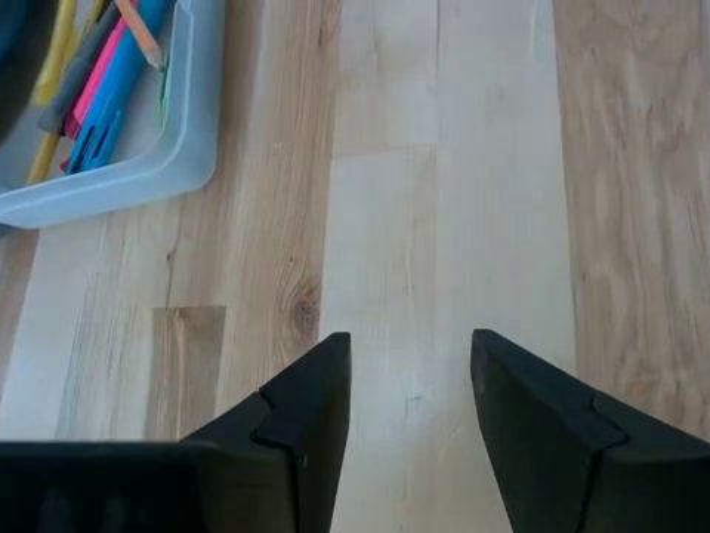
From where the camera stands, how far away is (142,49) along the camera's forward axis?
242 millimetres

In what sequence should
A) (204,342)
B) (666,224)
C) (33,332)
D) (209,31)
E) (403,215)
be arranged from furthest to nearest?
(33,332) → (209,31) → (204,342) → (403,215) → (666,224)

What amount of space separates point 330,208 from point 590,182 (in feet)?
0.310

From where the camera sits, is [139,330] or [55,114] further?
[55,114]

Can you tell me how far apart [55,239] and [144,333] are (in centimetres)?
8.9

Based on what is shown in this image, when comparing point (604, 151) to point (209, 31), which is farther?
point (209, 31)

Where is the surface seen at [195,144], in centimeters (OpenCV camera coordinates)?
(-6.6, -5.0, 20.1)

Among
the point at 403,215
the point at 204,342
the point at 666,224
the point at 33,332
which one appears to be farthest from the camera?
the point at 33,332

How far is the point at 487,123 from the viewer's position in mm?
173

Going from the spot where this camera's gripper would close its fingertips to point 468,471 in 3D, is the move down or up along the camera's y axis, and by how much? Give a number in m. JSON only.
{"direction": "down", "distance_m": 0.043}

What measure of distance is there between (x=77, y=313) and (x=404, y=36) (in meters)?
0.198

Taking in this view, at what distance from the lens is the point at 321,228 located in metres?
0.190

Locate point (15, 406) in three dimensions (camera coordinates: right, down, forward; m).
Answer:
(-0.165, 0.068, 0.235)

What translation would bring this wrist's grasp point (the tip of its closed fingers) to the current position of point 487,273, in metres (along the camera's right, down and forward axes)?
(0.031, -0.018, 0.050)

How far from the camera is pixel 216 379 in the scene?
0.629 feet

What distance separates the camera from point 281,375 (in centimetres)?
8.2

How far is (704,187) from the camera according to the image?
0.456 feet

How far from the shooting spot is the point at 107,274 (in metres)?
0.233

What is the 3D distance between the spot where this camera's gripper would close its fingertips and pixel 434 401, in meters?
0.053

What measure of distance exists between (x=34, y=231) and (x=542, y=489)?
11.27 inches

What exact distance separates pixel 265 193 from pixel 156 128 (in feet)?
0.273

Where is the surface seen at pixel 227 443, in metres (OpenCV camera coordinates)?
(-0.016, 0.022, 0.059)

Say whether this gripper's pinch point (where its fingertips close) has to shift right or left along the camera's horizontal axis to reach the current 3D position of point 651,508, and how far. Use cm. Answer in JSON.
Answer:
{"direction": "right", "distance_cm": 1.7}

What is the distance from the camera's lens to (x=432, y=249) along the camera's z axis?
0.169m

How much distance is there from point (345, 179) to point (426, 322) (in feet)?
0.219

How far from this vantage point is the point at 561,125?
0.162 meters

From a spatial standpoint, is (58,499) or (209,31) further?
(209,31)
